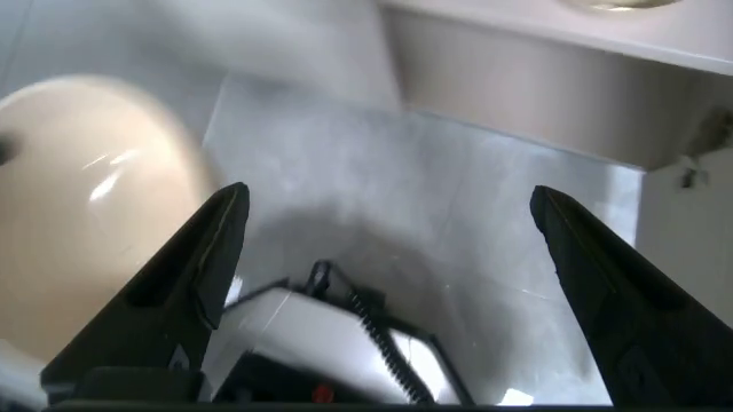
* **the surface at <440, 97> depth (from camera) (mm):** 603
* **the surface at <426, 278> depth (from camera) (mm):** 712
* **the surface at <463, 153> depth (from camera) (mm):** 711
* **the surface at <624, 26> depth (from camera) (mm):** 305
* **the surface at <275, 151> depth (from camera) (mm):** 792
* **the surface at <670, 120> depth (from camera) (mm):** 525
